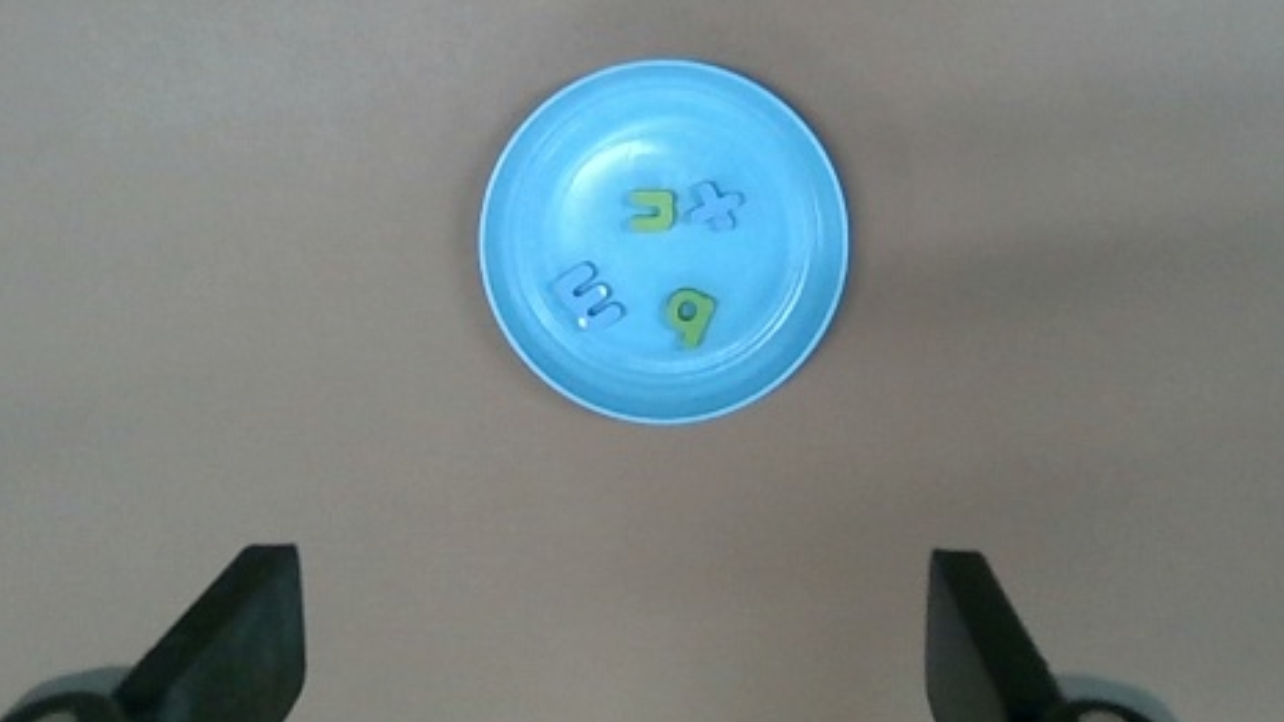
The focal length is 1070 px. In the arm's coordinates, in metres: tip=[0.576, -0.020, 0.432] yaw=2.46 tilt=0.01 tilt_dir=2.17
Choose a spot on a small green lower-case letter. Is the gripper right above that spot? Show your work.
Small green lower-case letter: at (687, 308)
Going straight down, the gripper lands at: (654, 250)
Offset right in the image ≈ 0.017 m
Offset up in the image ≈ -0.034 m
Image right, in the arm's axes = (cos(yaw), sin(yaw)) = (cos(2.46), sin(2.46)) = (-0.777, 0.630)
Image up, in the arm's axes = (-sin(yaw), cos(yaw)) = (-0.630, -0.777)
Move = offset right · image right + offset up · image up = 0.017 · (-0.777, 0.630) + (-0.034) · (-0.630, -0.777) = (0.008, 0.037) m
New position = tip + move = (0.576, -0.020) + (0.008, 0.037) = (0.584, 0.017) m
Distance to move = √(0.008² + 0.037²) = 0.038 m
Lined up (within 0.02 m)? 0.038 ≥ 0.02, so no
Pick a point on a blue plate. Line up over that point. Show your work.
Blue plate: at (662, 240)
Going straight down, the gripper lands at: (654, 250)
Offset right in the image ≈ 0.005 m
Offset up in the image ≈ 0.005 m
Image right, in the arm's axes = (cos(yaw), sin(yaw)) = (cos(2.46), sin(2.46)) = (-0.777, 0.630)
Image up, in the arm's axes = (-sin(yaw), cos(yaw)) = (-0.630, -0.777)
Move = offset right · image right + offset up · image up = 0.005 · (-0.777, 0.630) + 0.005 · (-0.630, -0.777) = (-0.007, -0.001) m
New position = tip + move = (0.576, -0.020) + (-0.007, -0.001) = (0.569, -0.021) m
Distance to move = √((-0.007)² + (-0.001)²) = 0.007 m
Lined up before the move (within 0.02 m)? 0.007 < 0.02, so yes
